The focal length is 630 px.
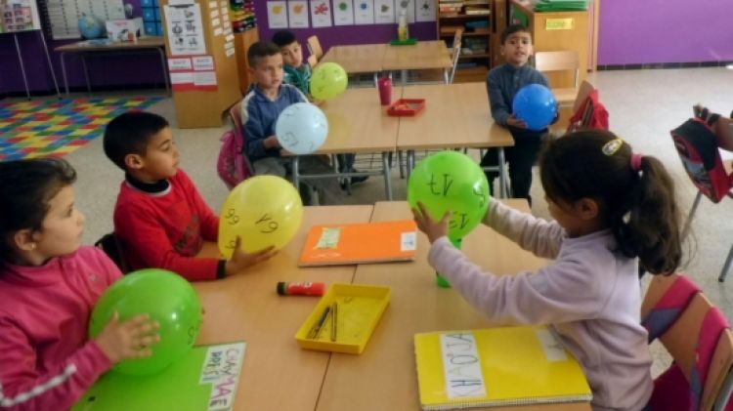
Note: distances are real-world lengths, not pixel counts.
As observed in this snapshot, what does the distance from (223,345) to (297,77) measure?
9.04 ft

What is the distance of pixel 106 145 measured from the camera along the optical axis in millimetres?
1824

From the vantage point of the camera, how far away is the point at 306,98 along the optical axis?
337cm

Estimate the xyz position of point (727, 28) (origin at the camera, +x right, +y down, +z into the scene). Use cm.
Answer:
(397, -195, 695)

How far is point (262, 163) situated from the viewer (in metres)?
3.08

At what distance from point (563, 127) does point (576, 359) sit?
391 cm

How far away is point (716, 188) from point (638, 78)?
4.69 meters

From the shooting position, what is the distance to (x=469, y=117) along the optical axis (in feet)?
10.6

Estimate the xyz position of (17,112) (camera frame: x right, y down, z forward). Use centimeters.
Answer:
(-393, -104, 711)

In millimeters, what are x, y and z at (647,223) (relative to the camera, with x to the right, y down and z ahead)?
(525, 33, 1180)

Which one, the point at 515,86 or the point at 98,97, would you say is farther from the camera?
the point at 98,97

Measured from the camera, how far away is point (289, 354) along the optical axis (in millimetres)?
1320

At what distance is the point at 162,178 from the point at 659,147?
386 centimetres

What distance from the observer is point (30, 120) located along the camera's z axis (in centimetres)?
669

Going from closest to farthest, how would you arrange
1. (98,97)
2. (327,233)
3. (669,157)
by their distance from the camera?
(327,233)
(669,157)
(98,97)

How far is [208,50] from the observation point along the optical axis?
578cm

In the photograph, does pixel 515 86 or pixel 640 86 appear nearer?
pixel 515 86

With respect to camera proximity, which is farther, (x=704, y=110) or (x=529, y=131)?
(x=529, y=131)

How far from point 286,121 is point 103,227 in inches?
73.4

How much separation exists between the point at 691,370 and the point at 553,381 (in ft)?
1.16

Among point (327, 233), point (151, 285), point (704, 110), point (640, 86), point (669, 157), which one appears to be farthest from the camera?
point (640, 86)

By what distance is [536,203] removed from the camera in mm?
3748

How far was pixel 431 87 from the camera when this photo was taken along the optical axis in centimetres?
397
